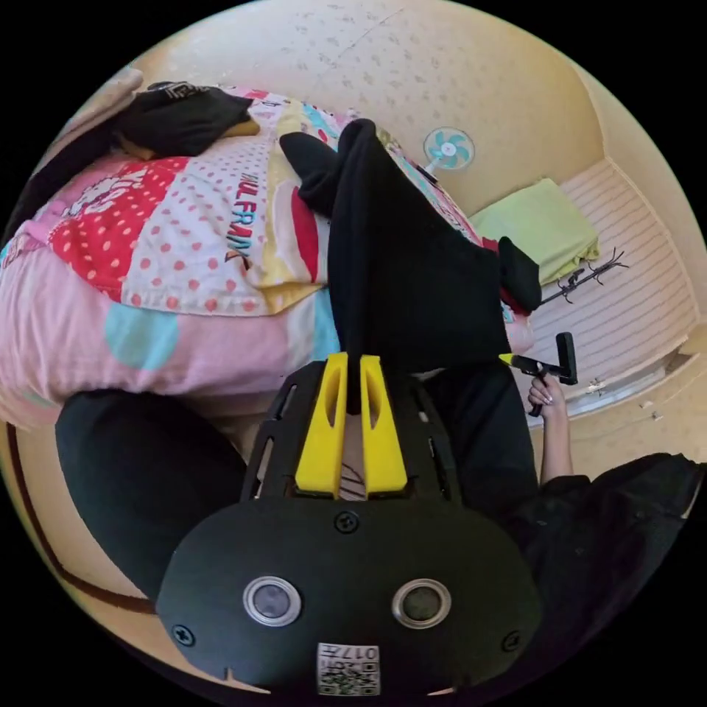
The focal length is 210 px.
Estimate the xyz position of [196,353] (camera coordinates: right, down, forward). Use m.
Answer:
(-0.128, -0.005, 0.137)

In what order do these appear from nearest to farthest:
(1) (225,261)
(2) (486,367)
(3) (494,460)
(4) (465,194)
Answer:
(1) (225,261) → (3) (494,460) → (2) (486,367) → (4) (465,194)

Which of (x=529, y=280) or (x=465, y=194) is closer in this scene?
(x=529, y=280)

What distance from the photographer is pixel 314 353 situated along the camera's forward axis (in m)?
0.196

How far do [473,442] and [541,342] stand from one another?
92.42 inches

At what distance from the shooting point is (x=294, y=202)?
206mm

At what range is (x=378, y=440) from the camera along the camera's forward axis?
7.4 centimetres

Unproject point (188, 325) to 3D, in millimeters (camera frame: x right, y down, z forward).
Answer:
(-127, -26, 125)

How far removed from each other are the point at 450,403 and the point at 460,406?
0.109 feet

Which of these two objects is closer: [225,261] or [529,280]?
[225,261]

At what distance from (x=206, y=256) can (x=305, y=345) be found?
11.6cm

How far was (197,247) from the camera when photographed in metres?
0.122

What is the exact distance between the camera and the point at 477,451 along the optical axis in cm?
38.4

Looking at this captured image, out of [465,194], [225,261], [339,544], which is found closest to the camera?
[339,544]

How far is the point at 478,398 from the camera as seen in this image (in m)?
0.453

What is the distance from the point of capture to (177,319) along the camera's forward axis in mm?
118

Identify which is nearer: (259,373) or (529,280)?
(259,373)

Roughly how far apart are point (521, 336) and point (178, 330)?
3.540ft

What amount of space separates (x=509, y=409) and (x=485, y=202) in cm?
256.5

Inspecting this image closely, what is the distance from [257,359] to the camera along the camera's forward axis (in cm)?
16.7

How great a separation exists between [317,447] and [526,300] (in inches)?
39.69

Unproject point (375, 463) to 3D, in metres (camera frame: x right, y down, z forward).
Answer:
(0.006, 0.036, 0.067)

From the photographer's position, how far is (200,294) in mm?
125
